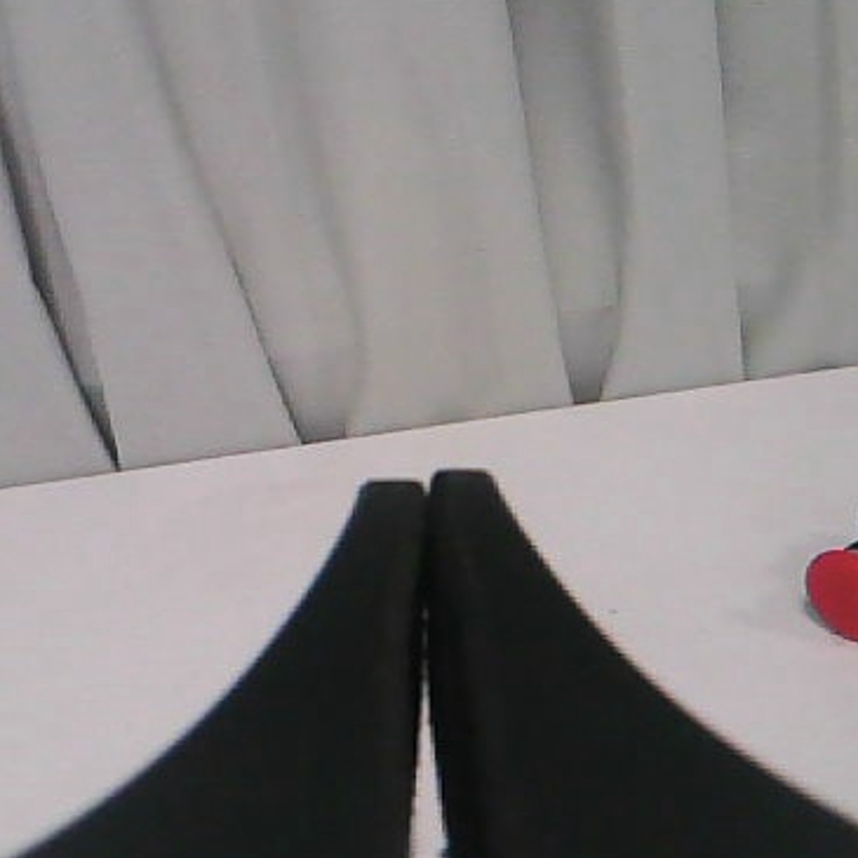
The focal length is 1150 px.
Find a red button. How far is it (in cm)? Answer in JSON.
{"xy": [854, 586], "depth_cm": 47.7}
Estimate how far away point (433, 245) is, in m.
0.677
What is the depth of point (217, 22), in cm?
62.1
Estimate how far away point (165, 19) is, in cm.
61.8
